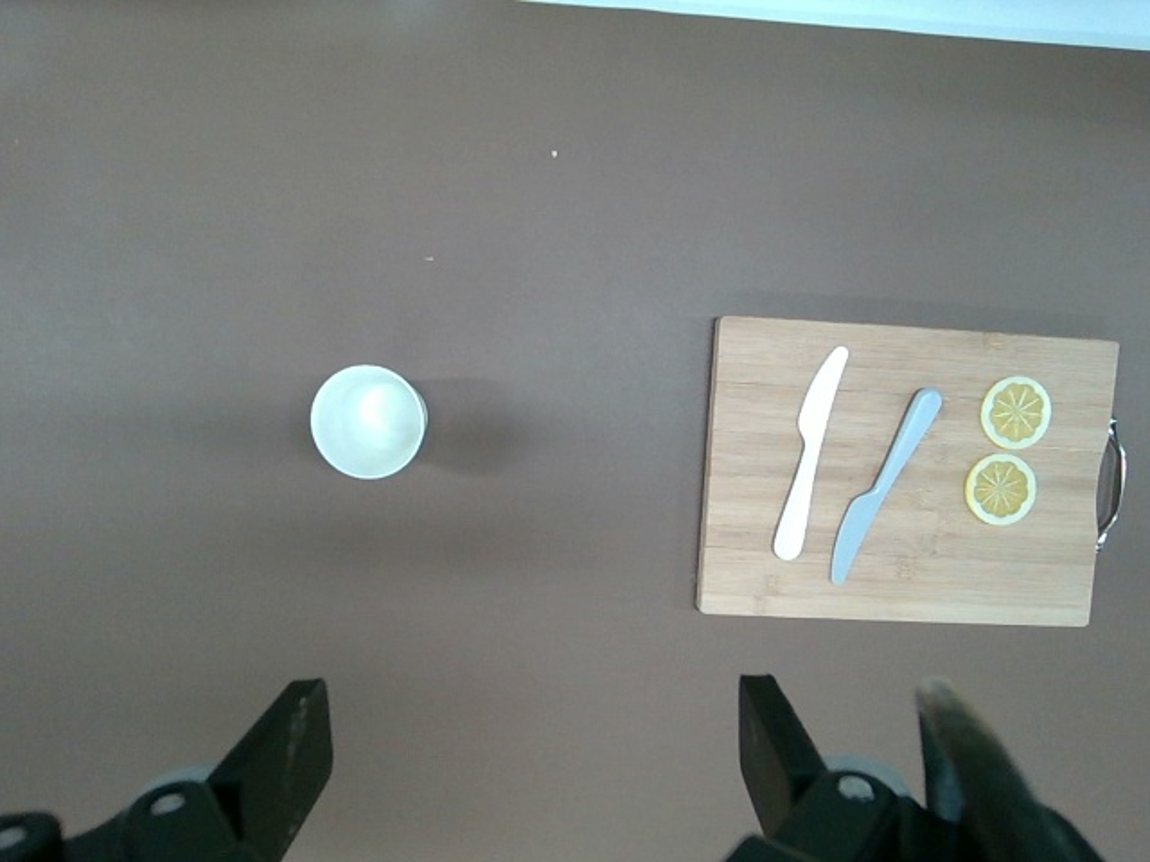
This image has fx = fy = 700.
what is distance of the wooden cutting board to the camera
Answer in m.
0.562
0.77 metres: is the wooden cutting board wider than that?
no
